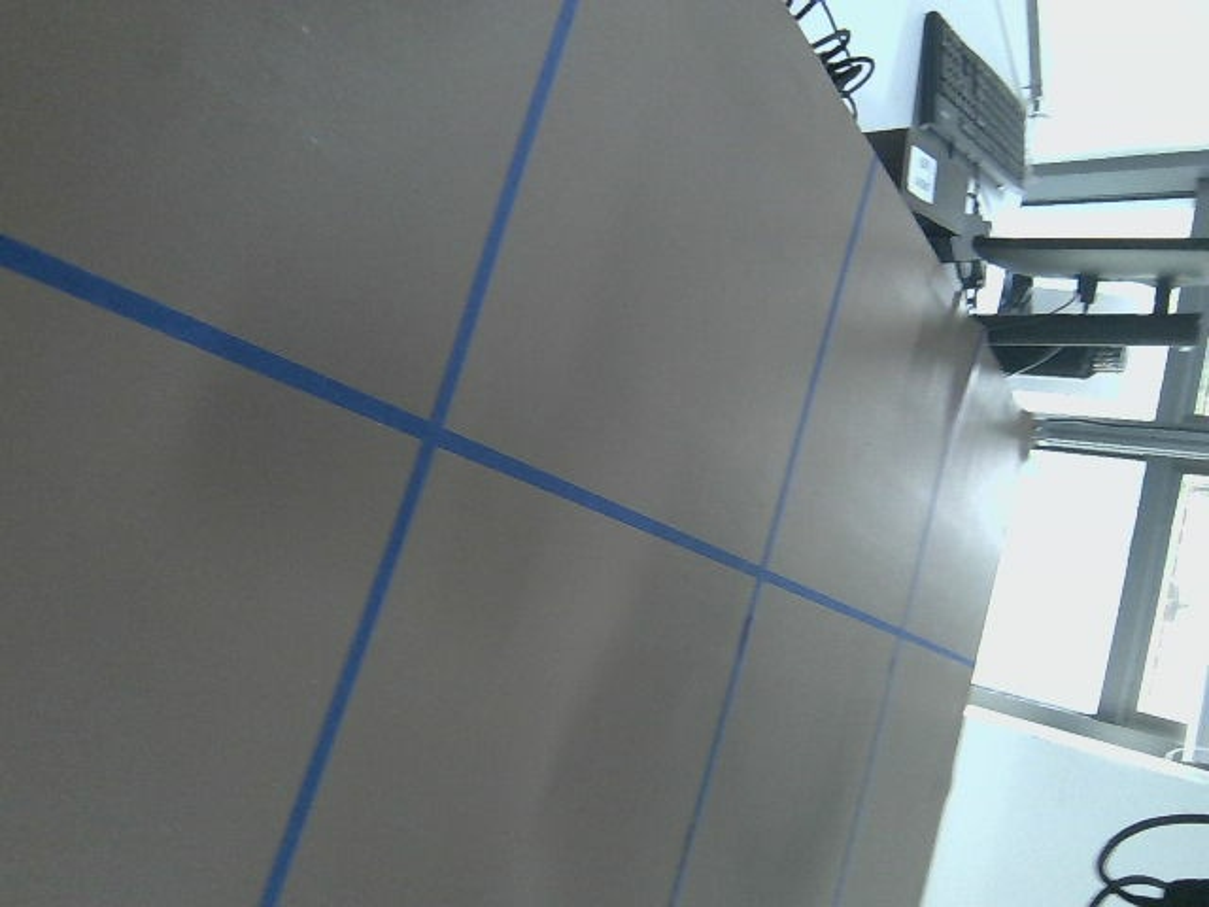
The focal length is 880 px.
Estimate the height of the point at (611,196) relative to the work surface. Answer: It's 0.0 cm up.
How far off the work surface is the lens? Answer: The camera is at 34.2 cm.
